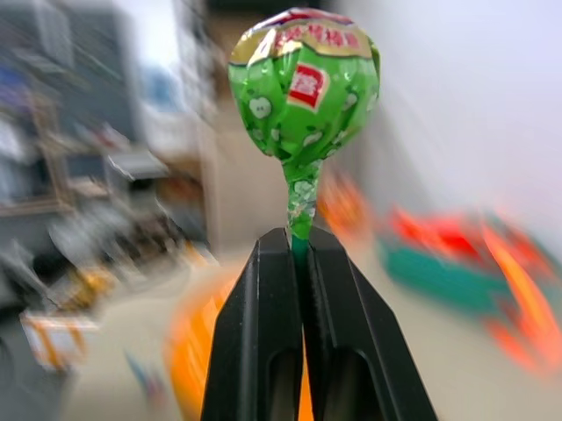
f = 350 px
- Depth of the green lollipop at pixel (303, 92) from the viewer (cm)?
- 7.6 centimetres
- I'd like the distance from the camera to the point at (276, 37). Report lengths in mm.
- 82 millimetres
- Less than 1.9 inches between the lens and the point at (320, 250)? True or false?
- false
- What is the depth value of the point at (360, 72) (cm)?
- 8.0 centimetres
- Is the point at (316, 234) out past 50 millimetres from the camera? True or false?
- true
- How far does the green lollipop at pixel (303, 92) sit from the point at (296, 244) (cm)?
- 3.5 centimetres
